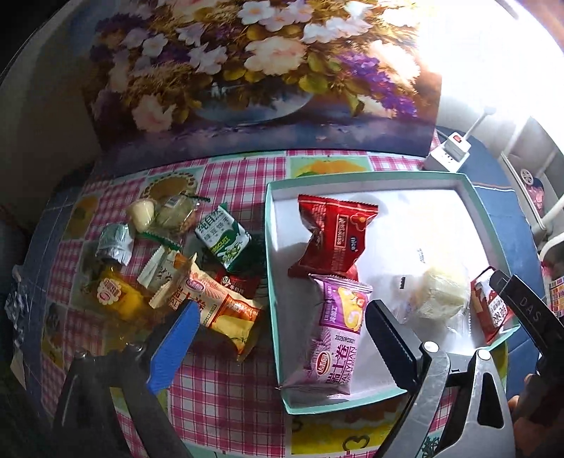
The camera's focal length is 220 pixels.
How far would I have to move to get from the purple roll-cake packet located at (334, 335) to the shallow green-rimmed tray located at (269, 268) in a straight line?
3.2 inches

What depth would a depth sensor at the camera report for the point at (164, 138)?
11.2 inches

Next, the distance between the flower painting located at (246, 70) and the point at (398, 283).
12.2 inches

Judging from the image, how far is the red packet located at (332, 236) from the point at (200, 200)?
7.3 inches

